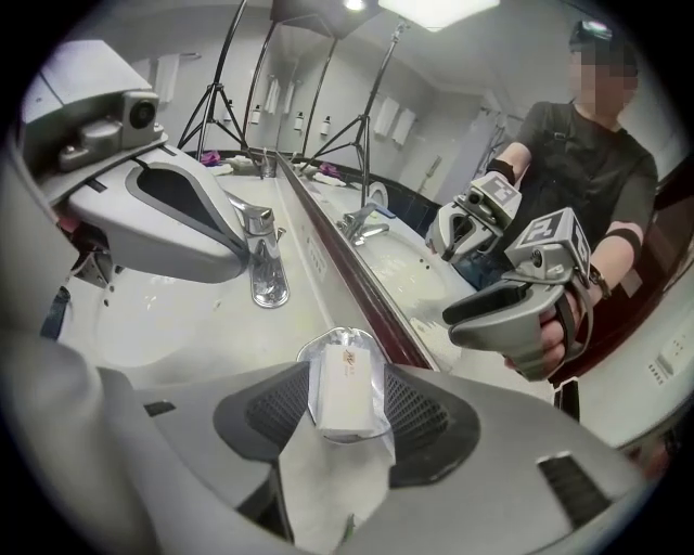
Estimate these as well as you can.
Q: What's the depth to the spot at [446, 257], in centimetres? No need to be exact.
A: 20 centimetres.
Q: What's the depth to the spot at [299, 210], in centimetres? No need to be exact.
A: 38 centimetres.
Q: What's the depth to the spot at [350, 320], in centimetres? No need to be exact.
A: 20 centimetres.
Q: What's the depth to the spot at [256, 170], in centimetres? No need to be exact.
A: 82 centimetres.
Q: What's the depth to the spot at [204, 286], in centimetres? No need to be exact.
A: 24 centimetres.
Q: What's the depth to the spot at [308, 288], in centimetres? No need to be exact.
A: 31 centimetres.
